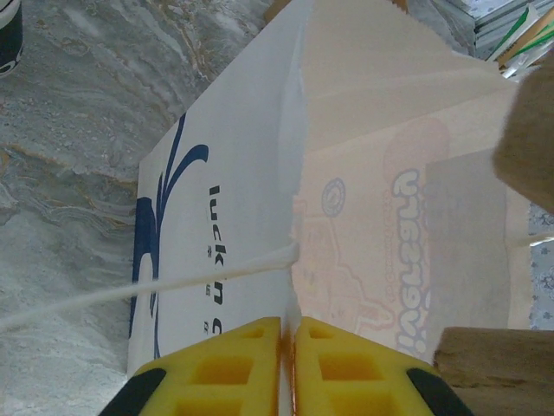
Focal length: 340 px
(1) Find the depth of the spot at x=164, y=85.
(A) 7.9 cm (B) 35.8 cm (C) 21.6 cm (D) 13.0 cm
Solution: B
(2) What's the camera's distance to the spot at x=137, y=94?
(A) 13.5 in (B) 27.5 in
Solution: A
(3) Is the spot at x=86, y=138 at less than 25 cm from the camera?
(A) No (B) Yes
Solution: A
